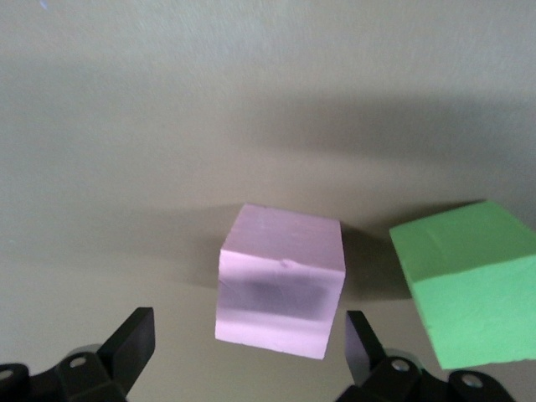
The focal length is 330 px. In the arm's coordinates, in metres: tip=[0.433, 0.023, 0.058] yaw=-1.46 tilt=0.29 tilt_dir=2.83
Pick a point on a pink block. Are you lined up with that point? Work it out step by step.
Pink block: at (281, 257)
Where the gripper would land: (253, 316)
Offset right in the image ≈ 0.015 m
Offset up in the image ≈ 0.035 m
Image right, in the arm's axes = (cos(yaw), sin(yaw)) = (cos(-1.46), sin(-1.46)) = (0.111, -0.994)
Image up, in the arm's axes = (-sin(yaw), cos(yaw)) = (0.994, 0.111)
Move = offset right × image right + offset up × image up = 0.015 × (0.111, -0.994) + 0.035 × (0.994, 0.111) = (0.036, -0.011) m
Goal = tip + move = (0.433, 0.023) + (0.036, -0.011) = (0.469, 0.012) m
Distance to move = √(0.036² + (-0.011)²) = 0.038 m
Lined up (within 0.02 m)? 0.038 ≥ 0.02, so no
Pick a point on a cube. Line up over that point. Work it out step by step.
Cube: at (467, 257)
Where the gripper would land: (253, 316)
Offset right in the image ≈ 0.105 m
Offset up in the image ≈ 0.036 m
Image right, in the arm's axes = (cos(yaw), sin(yaw)) = (cos(-1.46), sin(-1.46)) = (0.111, -0.994)
Image up, in the arm's axes = (-sin(yaw), cos(yaw)) = (0.994, 0.111)
Move = offset right × image right + offset up × image up = 0.105 × (0.111, -0.994) + 0.036 × (0.994, 0.111) = (0.047, -0.100) m
Goal = tip + move = (0.433, 0.023) + (0.047, -0.100) = (0.480, -0.077) m
Distance to move = √(0.047² + (-0.100)²) = 0.110 m
Lined up to begin with (within 0.02 m)? 0.110 ≥ 0.02, so no
